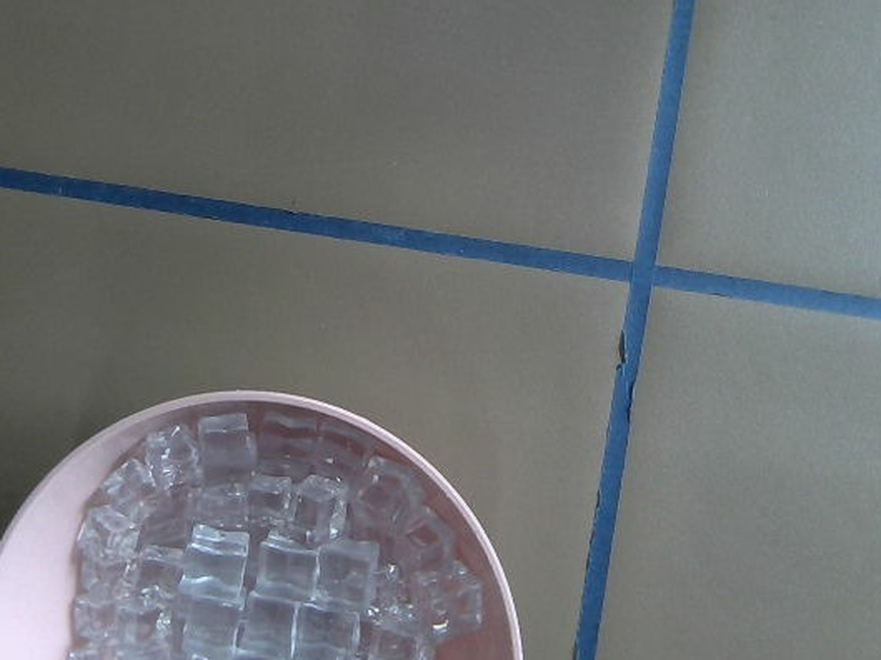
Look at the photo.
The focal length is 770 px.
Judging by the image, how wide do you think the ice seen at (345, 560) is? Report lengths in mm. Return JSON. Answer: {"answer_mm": 23}
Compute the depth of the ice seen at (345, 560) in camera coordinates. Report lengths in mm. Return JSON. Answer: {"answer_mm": 318}
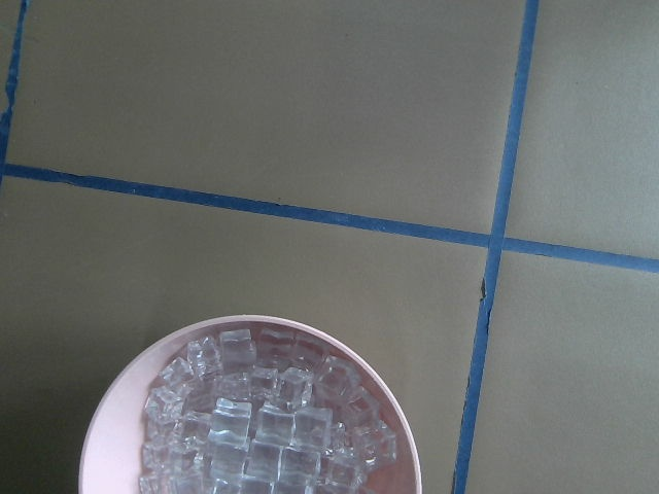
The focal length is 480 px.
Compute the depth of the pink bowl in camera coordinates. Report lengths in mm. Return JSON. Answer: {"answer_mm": 306}
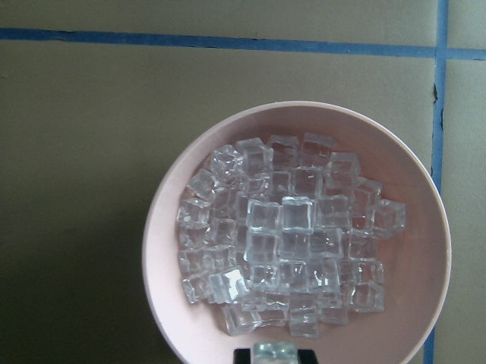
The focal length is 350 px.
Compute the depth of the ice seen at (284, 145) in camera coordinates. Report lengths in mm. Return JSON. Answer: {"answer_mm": 276}
